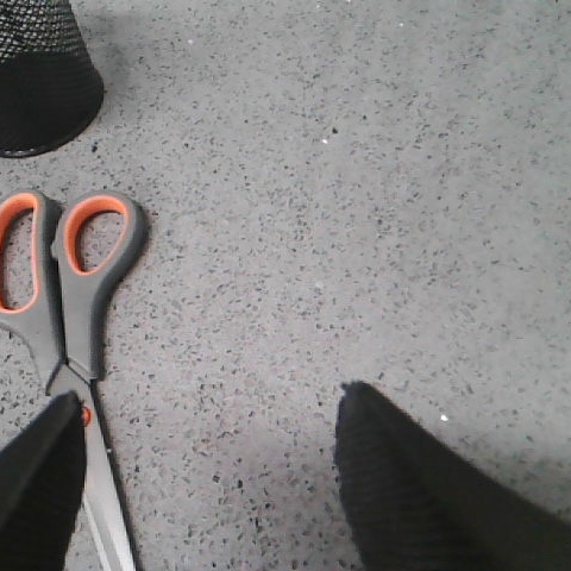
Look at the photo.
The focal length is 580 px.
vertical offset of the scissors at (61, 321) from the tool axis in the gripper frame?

3.7 centimeters down

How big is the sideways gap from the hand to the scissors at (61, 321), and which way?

6.5 centimeters left

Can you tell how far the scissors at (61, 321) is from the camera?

around 25.2 centimeters

